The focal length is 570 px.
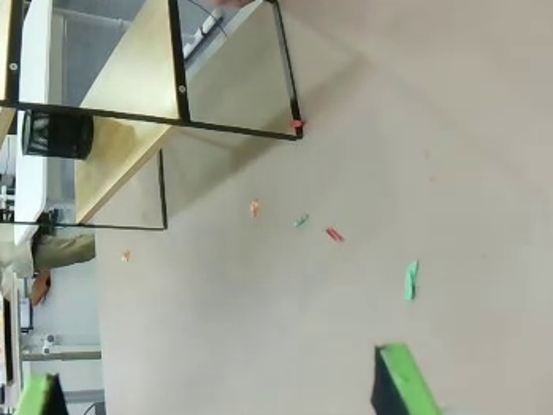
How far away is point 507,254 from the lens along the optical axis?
1.422 feet

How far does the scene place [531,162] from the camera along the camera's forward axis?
0.42 metres

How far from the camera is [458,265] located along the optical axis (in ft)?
1.56

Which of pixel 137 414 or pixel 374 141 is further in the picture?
pixel 137 414

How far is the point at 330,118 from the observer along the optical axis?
627mm

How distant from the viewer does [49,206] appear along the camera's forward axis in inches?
80.84

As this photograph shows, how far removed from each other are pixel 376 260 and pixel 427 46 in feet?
0.70

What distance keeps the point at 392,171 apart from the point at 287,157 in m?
0.18

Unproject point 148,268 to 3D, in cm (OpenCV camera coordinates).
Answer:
(-23.6, 11.4, 103.0)

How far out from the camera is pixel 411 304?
51.8cm

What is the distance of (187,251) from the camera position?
89.8 centimetres

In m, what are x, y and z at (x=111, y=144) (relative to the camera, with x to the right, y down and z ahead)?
(-0.223, -0.085, 0.746)

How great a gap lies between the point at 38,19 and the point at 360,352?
7.128 ft

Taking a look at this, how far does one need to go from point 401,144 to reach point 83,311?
154.43 inches

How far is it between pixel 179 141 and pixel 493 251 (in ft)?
2.05

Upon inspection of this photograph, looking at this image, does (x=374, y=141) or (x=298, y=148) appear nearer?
(x=374, y=141)

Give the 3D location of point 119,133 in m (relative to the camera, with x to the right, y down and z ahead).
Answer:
(-0.205, -0.097, 0.723)

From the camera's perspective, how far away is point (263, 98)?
0.73 metres

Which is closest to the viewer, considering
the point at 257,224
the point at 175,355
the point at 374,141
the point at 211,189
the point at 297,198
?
the point at 374,141

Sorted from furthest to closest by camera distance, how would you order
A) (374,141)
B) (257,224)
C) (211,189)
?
(211,189) → (257,224) → (374,141)

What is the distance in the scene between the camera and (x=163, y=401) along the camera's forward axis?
37.25 inches

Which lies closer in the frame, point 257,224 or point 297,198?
point 297,198

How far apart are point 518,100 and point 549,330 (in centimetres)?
18.1
